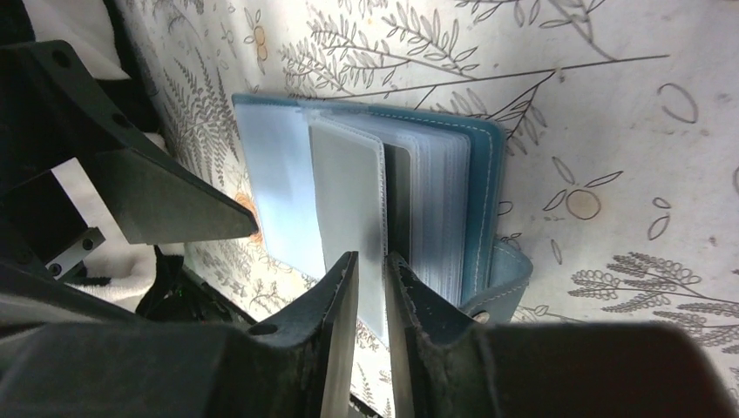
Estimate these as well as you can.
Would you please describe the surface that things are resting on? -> It is a pale surface patterned with leafy sprigs and small round shapes.
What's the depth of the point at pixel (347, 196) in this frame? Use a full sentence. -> In camera coordinates, the point at pixel (347, 196) has a depth of 6.1 inches.
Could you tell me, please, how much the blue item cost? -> Sorry, the photo can't tell me that.
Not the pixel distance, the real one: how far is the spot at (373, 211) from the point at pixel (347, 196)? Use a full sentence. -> The distance from the spot at (373, 211) to the point at pixel (347, 196) is 0.7 inches.
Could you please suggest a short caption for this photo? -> A black gripper reaches towards an open blue holder with clear plastic sleeves.
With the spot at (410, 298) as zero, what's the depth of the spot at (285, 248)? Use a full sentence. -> Along the optical axis, the spot at (285, 248) is offset behind the spot at (410, 298) by 5.3 inches.
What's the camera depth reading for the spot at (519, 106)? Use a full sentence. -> The range from the camera to the spot at (519, 106) is 4.4 inches.
